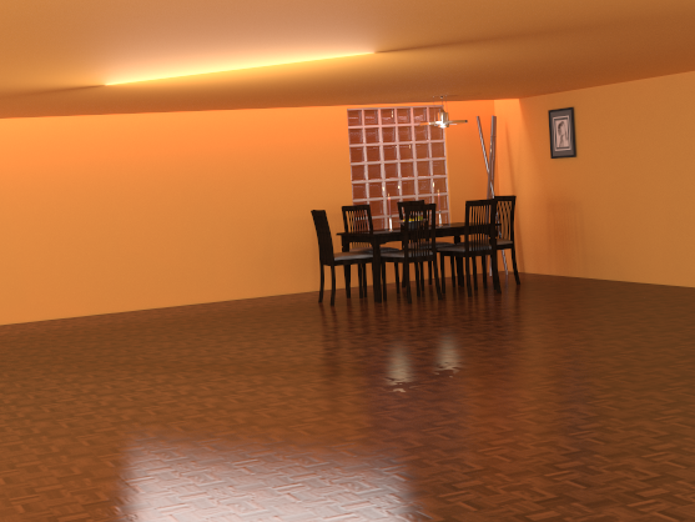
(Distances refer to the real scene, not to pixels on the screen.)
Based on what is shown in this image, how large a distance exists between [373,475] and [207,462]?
694 mm

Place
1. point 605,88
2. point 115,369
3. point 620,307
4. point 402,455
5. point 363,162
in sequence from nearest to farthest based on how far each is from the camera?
point 402,455
point 115,369
point 620,307
point 605,88
point 363,162

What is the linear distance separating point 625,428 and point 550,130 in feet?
20.9

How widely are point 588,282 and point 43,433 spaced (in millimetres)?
6067

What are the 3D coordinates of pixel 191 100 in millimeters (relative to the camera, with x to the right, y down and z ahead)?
(-1177, -1211, 8259)

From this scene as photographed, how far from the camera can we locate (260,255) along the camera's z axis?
10.3 meters

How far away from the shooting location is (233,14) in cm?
419

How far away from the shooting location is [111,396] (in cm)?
574

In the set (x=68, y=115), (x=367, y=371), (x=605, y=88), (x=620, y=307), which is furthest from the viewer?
(x=605, y=88)

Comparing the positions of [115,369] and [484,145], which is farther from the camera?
[484,145]

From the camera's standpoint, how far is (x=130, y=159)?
967 centimetres

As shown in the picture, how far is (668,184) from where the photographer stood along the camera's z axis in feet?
30.3

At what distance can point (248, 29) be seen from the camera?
15.2 ft

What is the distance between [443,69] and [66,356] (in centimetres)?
310

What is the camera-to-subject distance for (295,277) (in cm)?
1042

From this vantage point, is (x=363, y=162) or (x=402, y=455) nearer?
(x=402, y=455)

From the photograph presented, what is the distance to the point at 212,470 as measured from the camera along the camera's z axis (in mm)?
4162

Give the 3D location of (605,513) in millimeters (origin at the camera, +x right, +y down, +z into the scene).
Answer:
(776, 761, 3436)

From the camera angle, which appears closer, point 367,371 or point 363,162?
point 367,371

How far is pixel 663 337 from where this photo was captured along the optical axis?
6672mm

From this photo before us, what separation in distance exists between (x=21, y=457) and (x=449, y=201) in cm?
718

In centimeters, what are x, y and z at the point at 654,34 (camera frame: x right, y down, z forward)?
(163, -121, 598)

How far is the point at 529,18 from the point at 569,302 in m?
3.97
